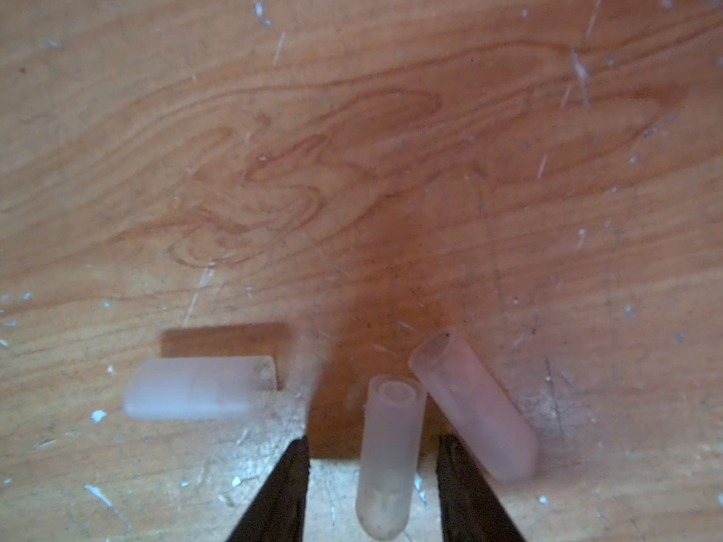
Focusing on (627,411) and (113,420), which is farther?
(113,420)

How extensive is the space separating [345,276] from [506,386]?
5.3 centimetres

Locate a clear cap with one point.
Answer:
[386,455]

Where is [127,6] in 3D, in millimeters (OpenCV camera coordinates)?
(-61, -65, 88)

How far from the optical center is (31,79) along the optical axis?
0.095m

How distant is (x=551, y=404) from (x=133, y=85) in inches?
5.48

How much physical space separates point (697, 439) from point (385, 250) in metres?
0.096

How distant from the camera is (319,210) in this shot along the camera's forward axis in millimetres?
91

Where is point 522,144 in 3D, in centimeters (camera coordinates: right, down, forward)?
(4.0, -3.0, 8.2)

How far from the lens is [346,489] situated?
103mm

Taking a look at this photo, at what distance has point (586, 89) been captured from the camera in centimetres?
7.8

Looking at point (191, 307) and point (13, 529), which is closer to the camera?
point (191, 307)

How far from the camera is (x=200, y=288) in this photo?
99 mm

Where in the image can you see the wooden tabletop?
(374, 127)

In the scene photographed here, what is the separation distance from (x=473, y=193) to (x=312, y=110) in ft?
0.152

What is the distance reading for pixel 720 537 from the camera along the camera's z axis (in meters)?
0.092

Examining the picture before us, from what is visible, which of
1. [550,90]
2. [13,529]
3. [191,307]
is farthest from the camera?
[13,529]

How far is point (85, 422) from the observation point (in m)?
0.111

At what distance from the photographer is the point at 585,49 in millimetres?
76
